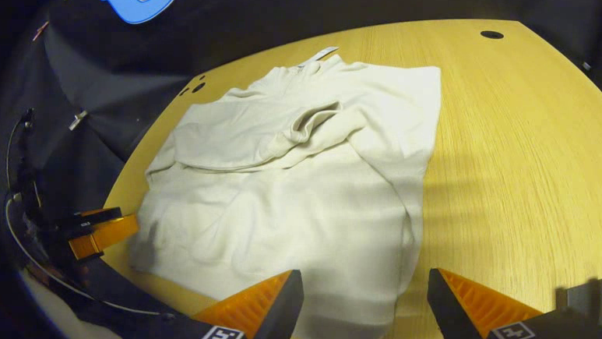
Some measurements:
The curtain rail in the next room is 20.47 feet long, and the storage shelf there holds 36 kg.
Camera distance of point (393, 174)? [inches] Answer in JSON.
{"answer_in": 9.5}
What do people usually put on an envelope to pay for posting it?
A postage stamp
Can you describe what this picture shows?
A pale, partly folded piece of clothing lies on a wooden table, with a gripper's fingers at the bottom edge and dark material behind.
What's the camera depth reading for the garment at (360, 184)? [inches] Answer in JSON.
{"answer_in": 9.9}
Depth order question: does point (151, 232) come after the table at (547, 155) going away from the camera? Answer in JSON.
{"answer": true}
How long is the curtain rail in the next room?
20.47 feet
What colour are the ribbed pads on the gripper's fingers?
They are orange.
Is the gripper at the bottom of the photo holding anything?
No, its fingers are open and nothing is held between them.
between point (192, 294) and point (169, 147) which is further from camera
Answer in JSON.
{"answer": "point (169, 147)"}
